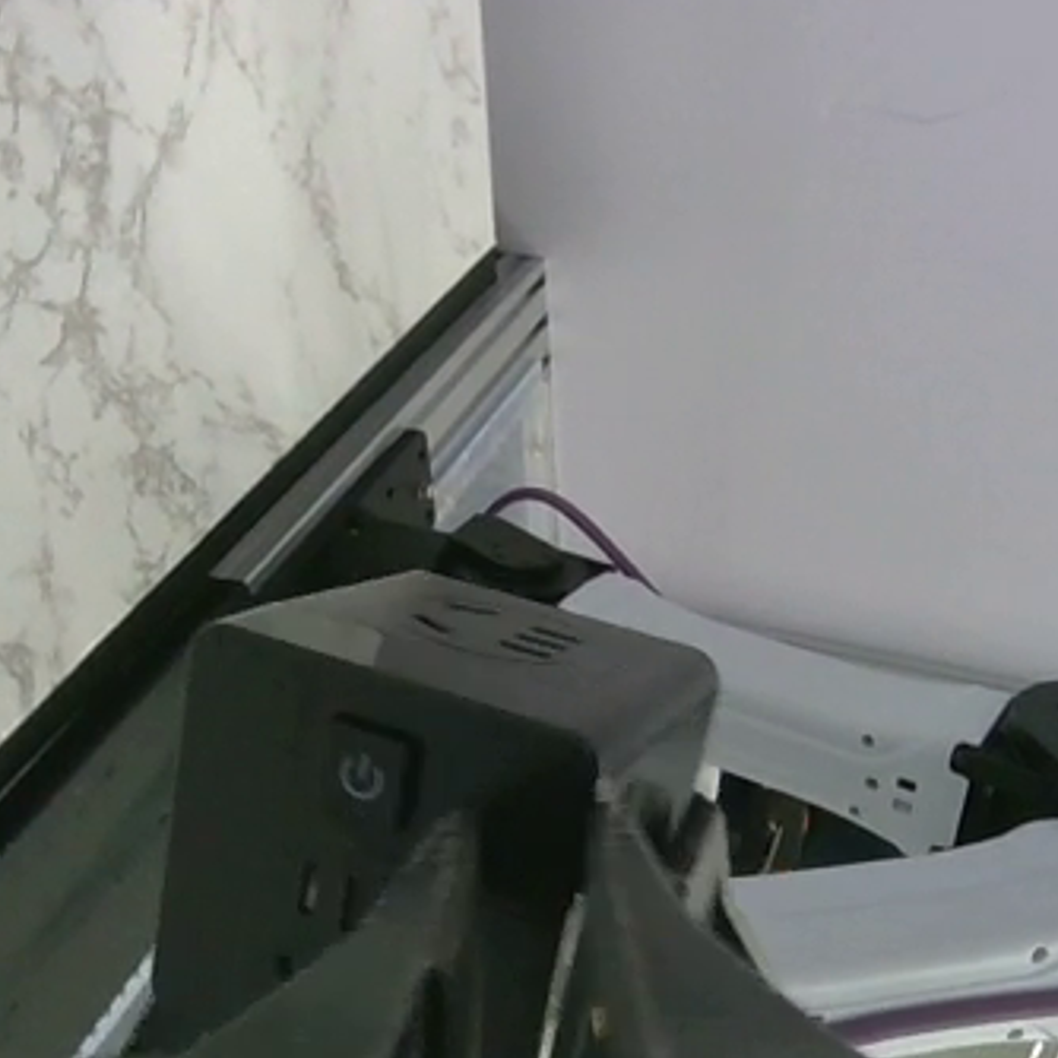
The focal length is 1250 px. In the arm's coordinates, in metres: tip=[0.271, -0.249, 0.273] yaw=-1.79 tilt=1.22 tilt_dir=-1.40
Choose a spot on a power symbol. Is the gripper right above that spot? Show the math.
Power symbol: at (362, 768)
Spot straight below the gripper: (357, 783)
Error right in the picture ≈ 0.001 m
Error up in the picture ≈ 0.002 m
Picture right, in the arm's axes = (cos(yaw), sin(yaw)) = (cos(-1.79), sin(-1.79)) = (-0.217, -0.976)
Picture up, in the arm's axes = (-sin(yaw), cos(yaw)) = (0.976, -0.217)
Move = error right · picture right + error up · picture up = 0.001 · (-0.217, -0.976) + 0.002 · (0.976, -0.217) = (0.002, -0.001) m
New position = tip + move = (0.271, -0.249) + (0.002, -0.001) = (0.273, -0.250) m
Distance to move = √(0.002² + (-0.001)²) = 0.002 m
Lined up (within 0.02 m)? 0.002 < 0.02, so yes
